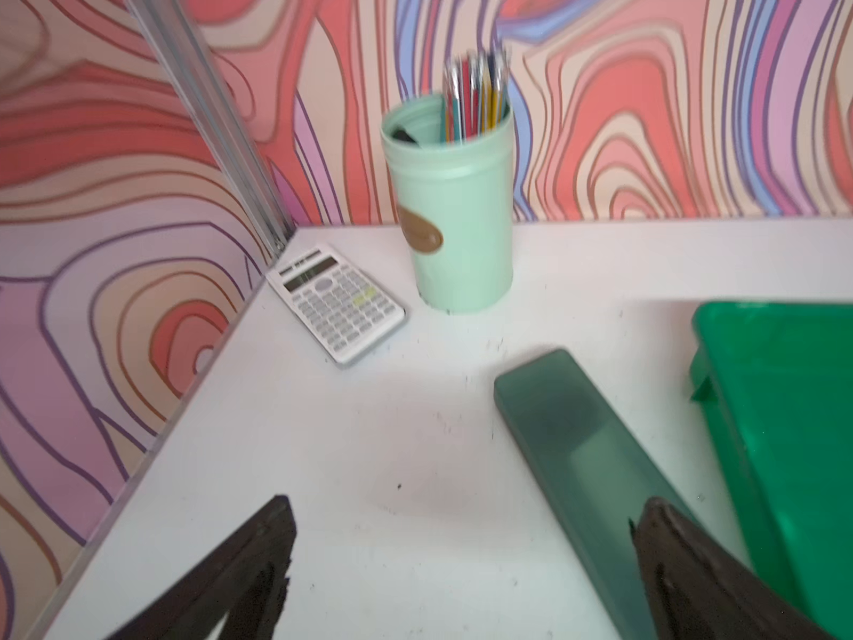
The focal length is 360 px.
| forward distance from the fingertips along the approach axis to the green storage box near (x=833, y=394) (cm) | 14.6 |
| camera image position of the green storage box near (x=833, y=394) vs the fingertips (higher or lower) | higher |
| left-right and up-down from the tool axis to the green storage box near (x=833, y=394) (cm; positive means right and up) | [+27.1, -7.9] |
